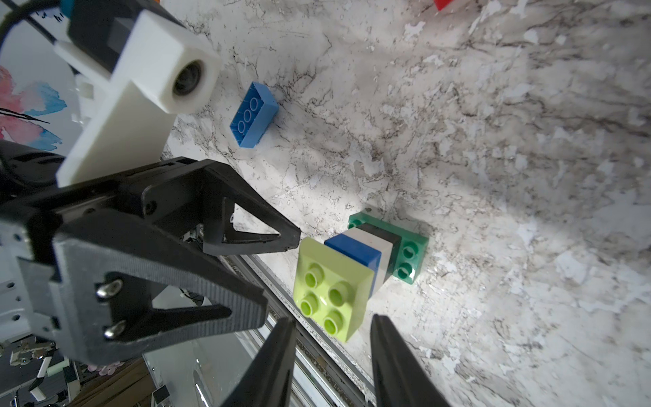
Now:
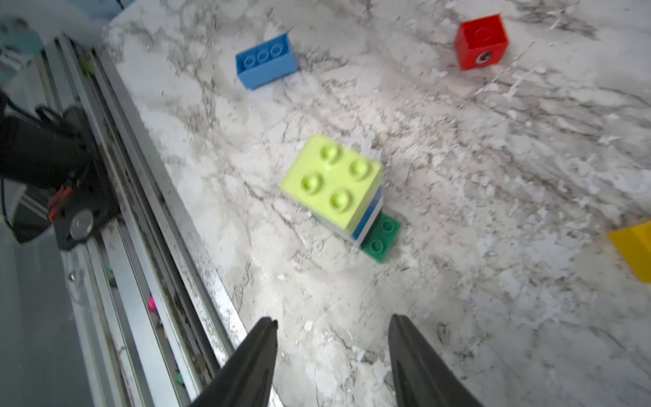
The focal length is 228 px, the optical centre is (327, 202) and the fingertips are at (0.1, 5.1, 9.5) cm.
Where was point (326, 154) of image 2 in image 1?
[312, 280]
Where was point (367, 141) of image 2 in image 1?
[366, 154]
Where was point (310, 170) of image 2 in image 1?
[306, 290]
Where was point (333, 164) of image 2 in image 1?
[318, 287]
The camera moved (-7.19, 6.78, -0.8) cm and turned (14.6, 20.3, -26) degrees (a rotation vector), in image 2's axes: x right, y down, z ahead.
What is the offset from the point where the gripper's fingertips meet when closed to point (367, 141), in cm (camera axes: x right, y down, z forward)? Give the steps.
Same point in image 1: (366, 154)
Lens distortion: small
Without the rotation = (366, 154) rotated by (-14.6, -20.3, 26) degrees = (291, 215)
Shift in x = 291 - 367 = -76 px
Pixels from centre = 291 - 327 = -36 px
Depth = (focal length · move right - pixels from centre · move ahead) / shift = (228 · (-7.19) - (-36) · (-0.8)) / (-76) = (-1639.32 - 28.8) / (-76) = -1668.12 / (-76) = 21.9 cm
Right of the camera ≈ 3.9 cm
Down from the camera ≈ -5.4 cm
From the fingertips = (right, down, depth) - fingertips = (3.9, -5.4, 21.9) - (0.1, 5.1, 9.5) = (3.8, -10.5, 12.4) cm
Between the fingers? no
